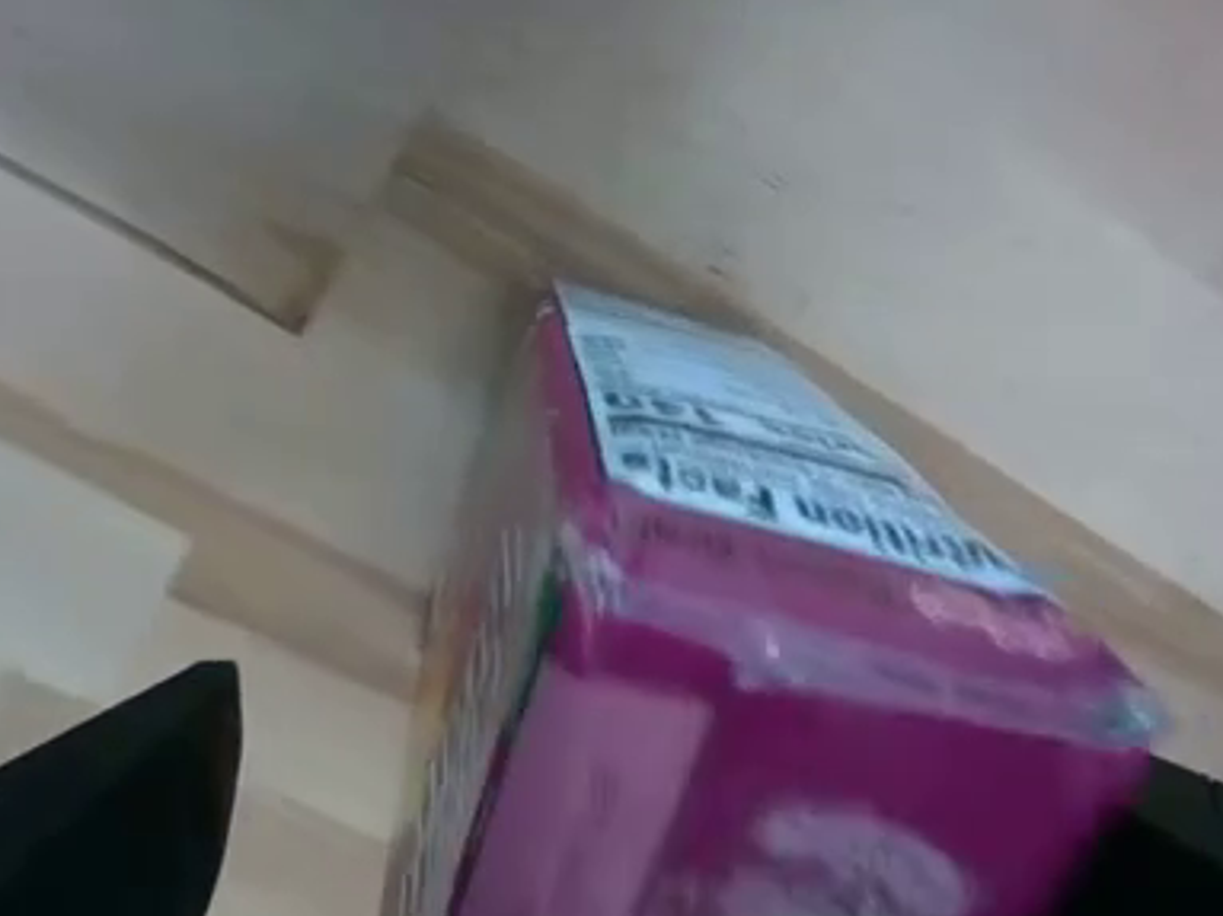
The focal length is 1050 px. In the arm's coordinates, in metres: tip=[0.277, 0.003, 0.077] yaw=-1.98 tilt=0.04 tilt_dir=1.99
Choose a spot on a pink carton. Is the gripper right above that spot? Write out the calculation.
Pink carton: pixel (742, 802)
Going straight down, the gripper lands at: (581, 715)
Offset right in the picture: about 0.008 m
Offset up in the picture: about 0.017 m (as if seen from straight overhead; perspective puts the point's pixel below the landing spot)
Picture right, in the arm's axes = (cos(yaw), sin(yaw)) = (cos(-1.98), sin(-1.98)) = (-0.398, -0.917)
Picture up, in the arm's axes = (-sin(yaw), cos(yaw)) = (0.917, -0.398)
Move = offset right * picture right + offset up * picture up = 0.008 * (-0.398, -0.917) + 0.017 * (0.917, -0.398) = (0.012, -0.014) m
New position = tip + move = (0.277, 0.003) + (0.012, -0.014) = (0.289, -0.011) m
Distance to move = sqrt(0.012^2 + (-0.014)^2) = 0.018 m
Lined up (within 0.02 m)? 0.018 < 0.02, so yes
